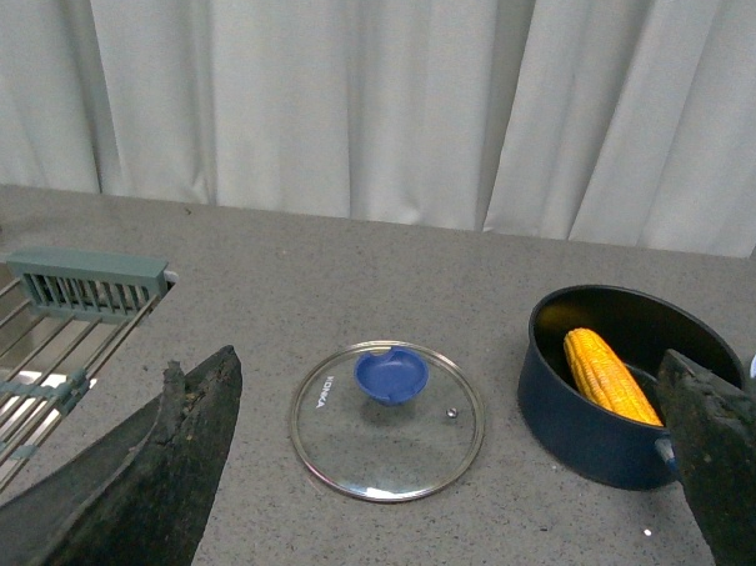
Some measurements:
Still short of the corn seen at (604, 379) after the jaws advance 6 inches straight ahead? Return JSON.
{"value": true}
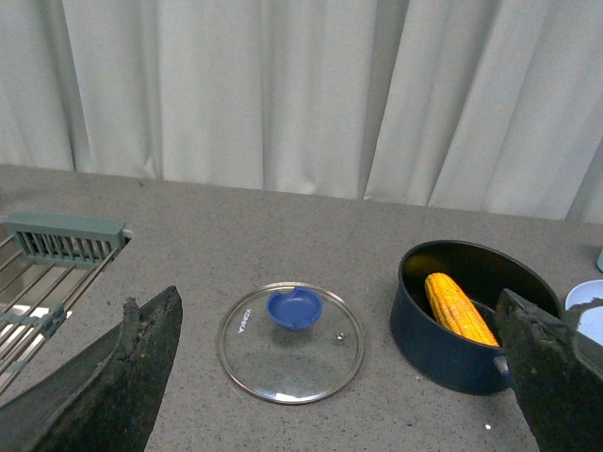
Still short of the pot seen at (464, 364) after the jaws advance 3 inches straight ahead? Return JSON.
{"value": true}
